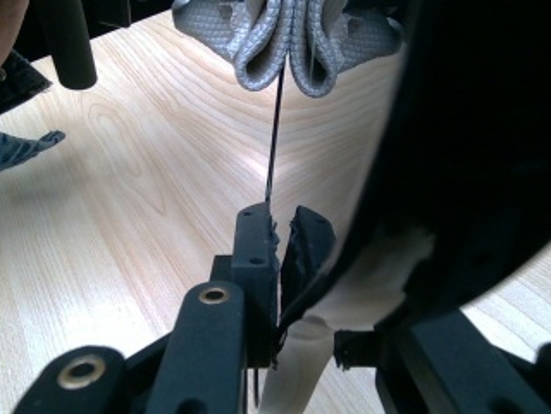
Q1. distance camera the surface at column 164, row 125
In centimeters, please. A rough figure will do. Format: JSON
A1. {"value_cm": 32}

Q2. Out of the surface at column 130, row 259 and the surface at column 445, row 349, which is closer in? Format: JSON
A2. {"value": "surface at column 445, row 349"}

Q3. The surface at column 24, row 332 nearer to the lens than the surface at column 243, row 185? Format: JSON
A3. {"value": true}

Q4. Is the surface at column 74, row 194 more in the foreground than the surface at column 281, row 18? Format: JSON
A4. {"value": false}

